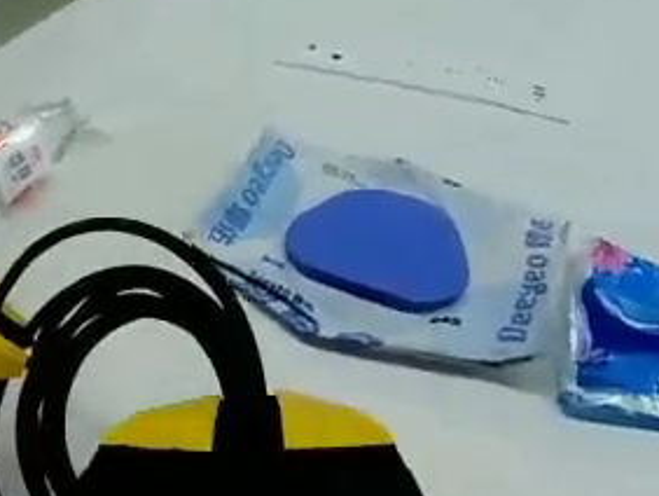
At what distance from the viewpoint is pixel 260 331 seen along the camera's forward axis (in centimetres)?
26.8

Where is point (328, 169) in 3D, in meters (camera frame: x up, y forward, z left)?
(0.052, 0.329, 0.000)

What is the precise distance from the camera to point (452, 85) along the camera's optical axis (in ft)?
1.359

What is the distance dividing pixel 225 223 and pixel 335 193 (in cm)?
7.3

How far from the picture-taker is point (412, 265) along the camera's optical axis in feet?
0.901

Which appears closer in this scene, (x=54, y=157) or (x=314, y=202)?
(x=314, y=202)

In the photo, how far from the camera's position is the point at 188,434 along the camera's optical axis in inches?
3.49

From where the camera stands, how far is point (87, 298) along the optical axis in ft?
0.519

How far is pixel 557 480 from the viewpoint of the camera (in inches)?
7.96

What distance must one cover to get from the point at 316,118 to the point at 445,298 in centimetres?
20.0

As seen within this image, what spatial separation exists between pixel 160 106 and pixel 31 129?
12.8 centimetres

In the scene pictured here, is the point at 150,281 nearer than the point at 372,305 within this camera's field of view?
Yes

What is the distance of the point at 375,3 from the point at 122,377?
0.501 meters

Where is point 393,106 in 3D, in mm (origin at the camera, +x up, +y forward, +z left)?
(116, 397, -56)

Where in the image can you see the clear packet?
(386, 260)

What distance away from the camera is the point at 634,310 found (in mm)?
228

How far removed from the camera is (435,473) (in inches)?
8.35

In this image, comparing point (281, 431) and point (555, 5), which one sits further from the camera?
point (555, 5)
